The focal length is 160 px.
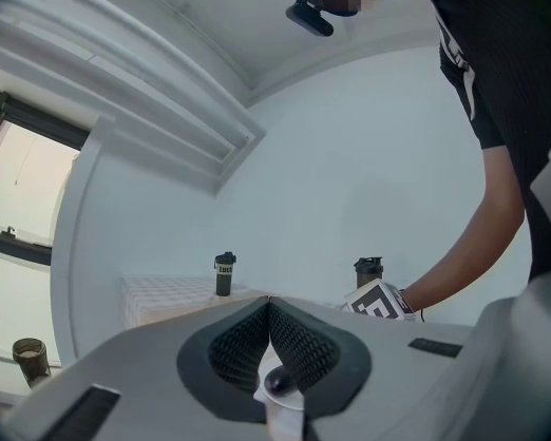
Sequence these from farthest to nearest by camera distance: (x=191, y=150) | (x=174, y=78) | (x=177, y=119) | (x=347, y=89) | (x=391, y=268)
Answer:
(x=191, y=150), (x=177, y=119), (x=347, y=89), (x=174, y=78), (x=391, y=268)

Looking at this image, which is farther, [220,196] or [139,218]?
[220,196]

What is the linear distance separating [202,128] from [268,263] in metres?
1.225

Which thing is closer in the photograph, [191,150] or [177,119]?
[177,119]

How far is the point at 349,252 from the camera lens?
0.696 meters

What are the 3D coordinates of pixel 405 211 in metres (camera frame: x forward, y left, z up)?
(0.583, -0.569, 0.034)

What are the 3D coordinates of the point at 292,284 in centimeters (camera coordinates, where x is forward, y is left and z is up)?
(82.5, -9.3, -34.4)

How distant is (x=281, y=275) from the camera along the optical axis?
0.877m

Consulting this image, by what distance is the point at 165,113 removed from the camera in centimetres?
95.2

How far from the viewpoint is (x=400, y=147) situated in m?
0.625

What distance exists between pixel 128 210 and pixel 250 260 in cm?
88.8

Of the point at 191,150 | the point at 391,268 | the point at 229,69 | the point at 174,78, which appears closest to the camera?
the point at 391,268

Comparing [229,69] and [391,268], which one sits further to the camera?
[229,69]

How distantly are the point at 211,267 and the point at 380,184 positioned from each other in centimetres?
130.3

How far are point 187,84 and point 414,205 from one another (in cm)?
145.2

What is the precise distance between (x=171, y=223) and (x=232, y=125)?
91.7 cm

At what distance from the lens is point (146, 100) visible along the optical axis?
79.8cm

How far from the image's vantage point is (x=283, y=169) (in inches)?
40.30

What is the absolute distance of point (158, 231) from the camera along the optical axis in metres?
1.001

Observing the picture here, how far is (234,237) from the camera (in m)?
1.152

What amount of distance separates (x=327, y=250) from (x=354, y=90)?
1.063m

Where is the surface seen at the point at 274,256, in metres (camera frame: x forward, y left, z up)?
(0.923, 0.003, -0.214)

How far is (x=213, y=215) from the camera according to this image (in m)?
1.368
